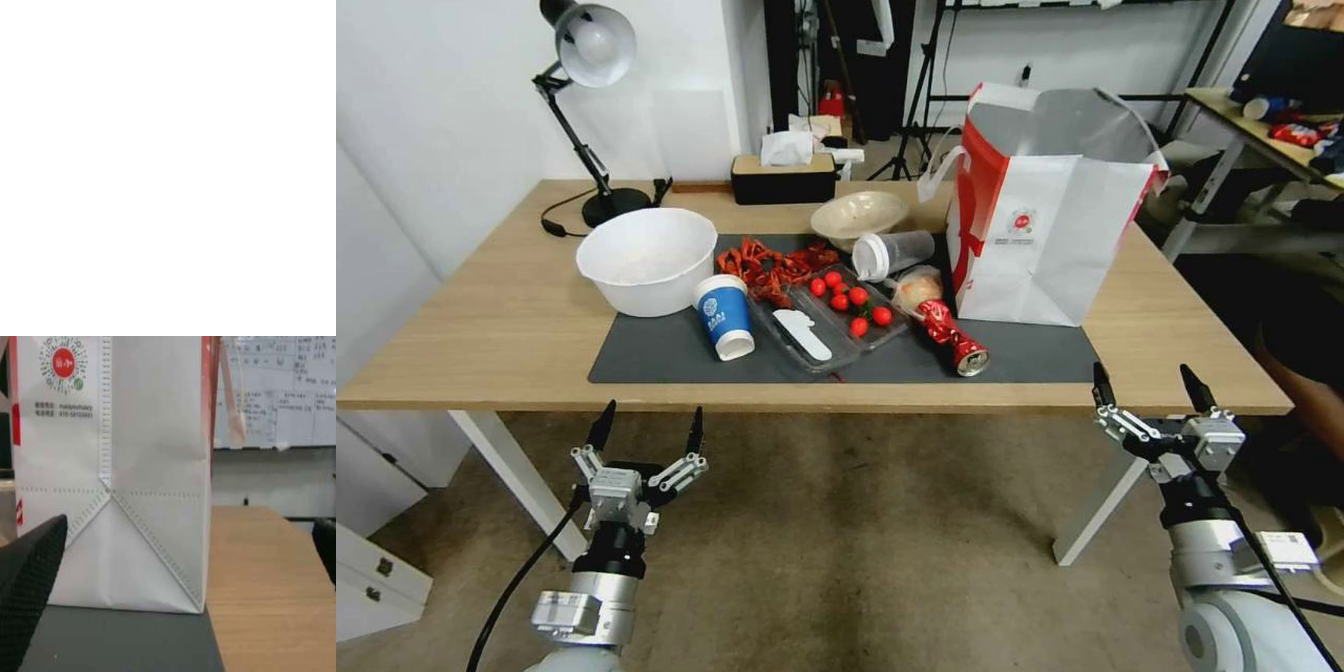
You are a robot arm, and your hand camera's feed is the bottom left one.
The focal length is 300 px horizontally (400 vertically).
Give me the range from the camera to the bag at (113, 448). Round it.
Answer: 30 centimeters
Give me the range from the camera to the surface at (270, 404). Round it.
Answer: 253 centimeters
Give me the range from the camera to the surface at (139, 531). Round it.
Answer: 31 centimeters
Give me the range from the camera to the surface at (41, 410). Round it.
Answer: 30 centimeters
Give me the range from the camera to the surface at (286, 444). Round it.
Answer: 259 centimeters
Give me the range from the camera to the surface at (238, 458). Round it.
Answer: 287 centimeters
